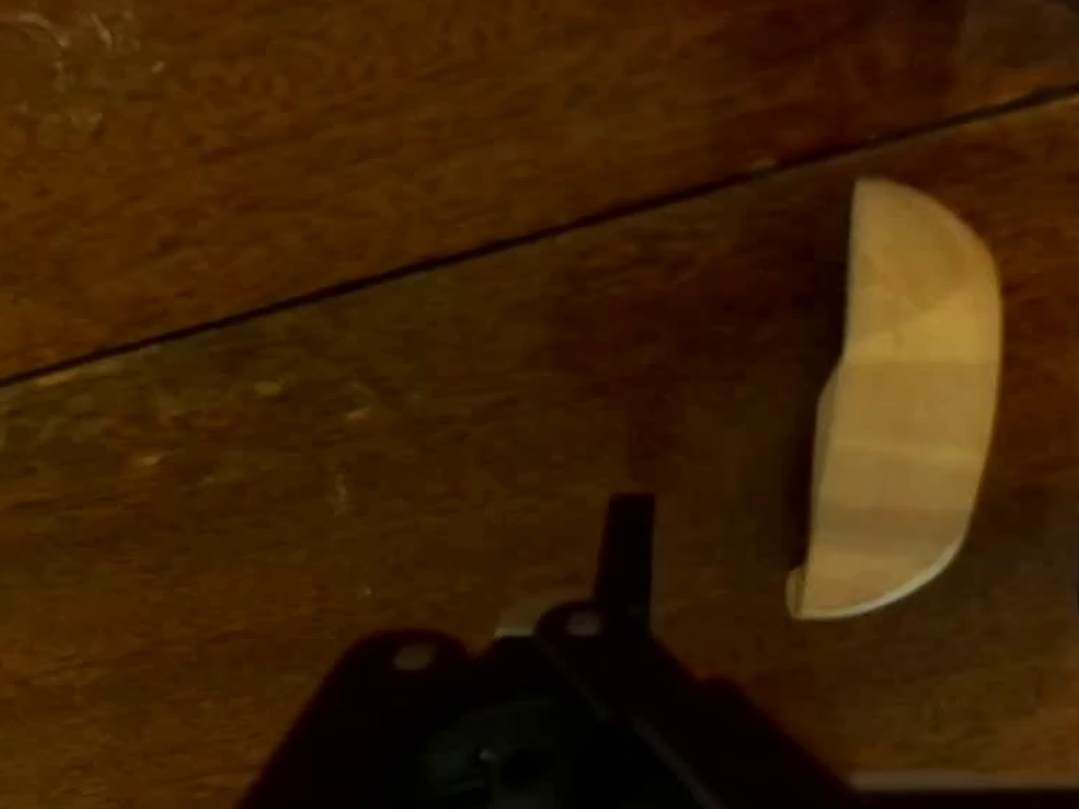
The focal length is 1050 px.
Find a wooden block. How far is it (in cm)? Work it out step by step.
Location: (911, 385)
Endpoints: (873, 609), (942, 204)
Size in pixels = √((942 - 873)² + (609 - 204)²) = 411 px
Actual size ≈ 6.1 cm
Distance from the camera = focal length × actual size / size in pixels = 1050 × 6.1 / 411 = 15.6 cm
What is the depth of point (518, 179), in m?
0.160
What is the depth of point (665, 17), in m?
0.150
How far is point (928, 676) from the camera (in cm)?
19.6
